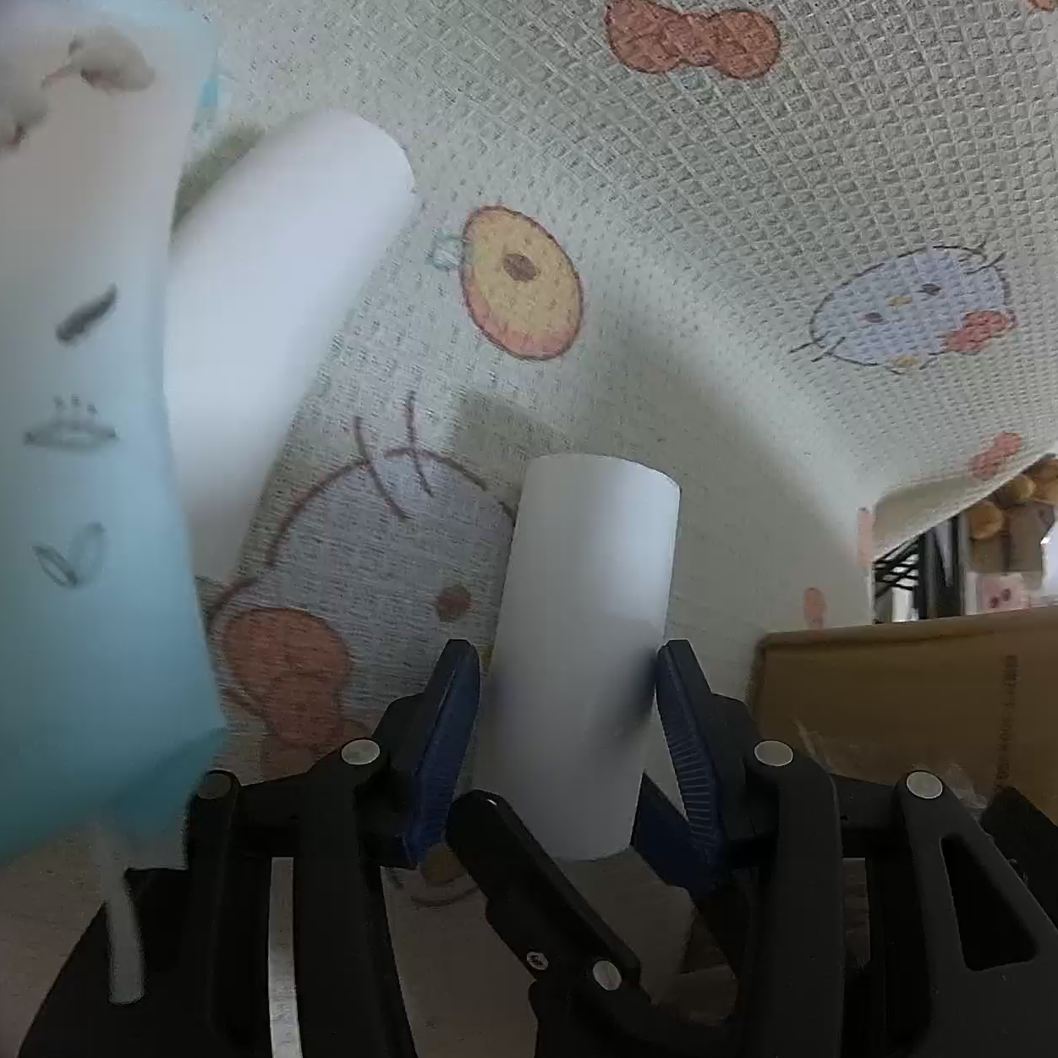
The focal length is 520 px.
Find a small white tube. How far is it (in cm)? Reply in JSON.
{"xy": [567, 712], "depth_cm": 10.1}
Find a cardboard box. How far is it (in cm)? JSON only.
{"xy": [881, 716], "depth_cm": 15.9}
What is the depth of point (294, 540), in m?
0.10
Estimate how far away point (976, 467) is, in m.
0.31
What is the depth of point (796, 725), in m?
0.18
